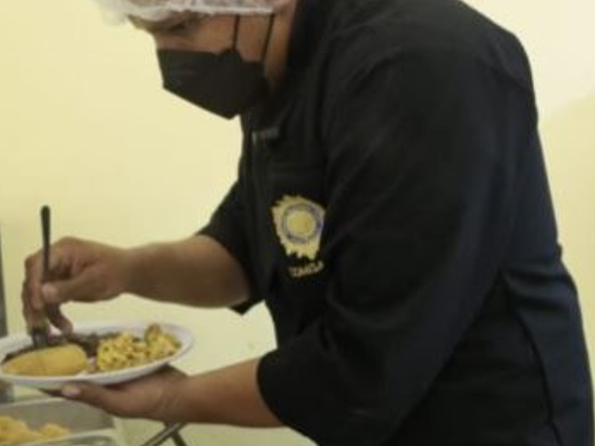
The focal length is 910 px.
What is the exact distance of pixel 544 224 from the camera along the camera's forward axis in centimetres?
93

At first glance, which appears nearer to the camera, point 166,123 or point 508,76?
point 508,76

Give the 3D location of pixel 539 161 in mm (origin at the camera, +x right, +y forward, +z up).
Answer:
(251, 930, 65)

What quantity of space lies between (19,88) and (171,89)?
2.21 feet

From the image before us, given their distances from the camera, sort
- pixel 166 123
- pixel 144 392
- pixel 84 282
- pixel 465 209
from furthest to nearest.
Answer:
pixel 166 123 → pixel 84 282 → pixel 144 392 → pixel 465 209

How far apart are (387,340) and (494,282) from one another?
145 millimetres

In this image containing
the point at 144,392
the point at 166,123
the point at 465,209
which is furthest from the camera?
the point at 166,123

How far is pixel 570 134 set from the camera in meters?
1.95

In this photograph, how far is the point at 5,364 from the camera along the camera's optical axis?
1.05m

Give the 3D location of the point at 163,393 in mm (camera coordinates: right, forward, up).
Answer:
(-134, 952, -174)

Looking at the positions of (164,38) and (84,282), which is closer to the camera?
(164,38)

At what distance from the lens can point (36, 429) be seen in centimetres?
120

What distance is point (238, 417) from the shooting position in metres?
0.93

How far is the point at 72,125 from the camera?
5.44 ft

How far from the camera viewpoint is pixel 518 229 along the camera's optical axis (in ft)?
2.96

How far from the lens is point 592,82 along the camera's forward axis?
195 cm

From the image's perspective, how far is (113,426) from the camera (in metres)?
1.21

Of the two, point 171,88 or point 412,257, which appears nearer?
point 412,257

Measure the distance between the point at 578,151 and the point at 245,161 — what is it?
3.53 feet

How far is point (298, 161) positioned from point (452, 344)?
0.84 feet

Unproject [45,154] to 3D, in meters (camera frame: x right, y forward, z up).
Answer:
(-0.42, 1.65, 0.12)

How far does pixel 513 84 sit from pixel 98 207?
3.29 ft

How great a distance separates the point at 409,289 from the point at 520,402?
7.6 inches
